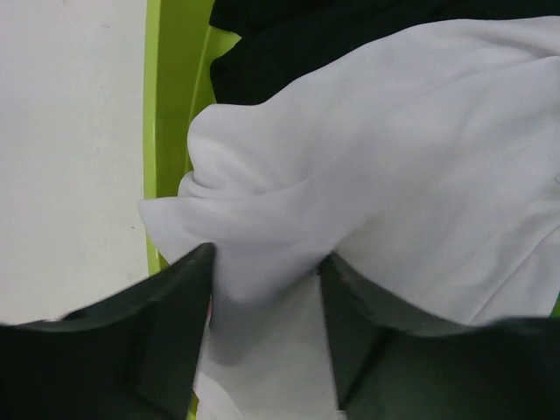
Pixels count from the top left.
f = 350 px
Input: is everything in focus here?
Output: no, the dark gripper fingers at the bottom are quite blurry.
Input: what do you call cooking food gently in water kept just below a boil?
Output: simmering
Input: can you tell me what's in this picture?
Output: a dark two-fingered gripper is at a bunched-up white cloth, with black fabric next to it, in what looks like a bright green bin on a pale surface.
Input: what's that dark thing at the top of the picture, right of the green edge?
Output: it looks like a piece of black fabric.
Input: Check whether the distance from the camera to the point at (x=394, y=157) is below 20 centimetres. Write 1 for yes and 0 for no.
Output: 1
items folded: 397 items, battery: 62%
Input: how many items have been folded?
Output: 397 items
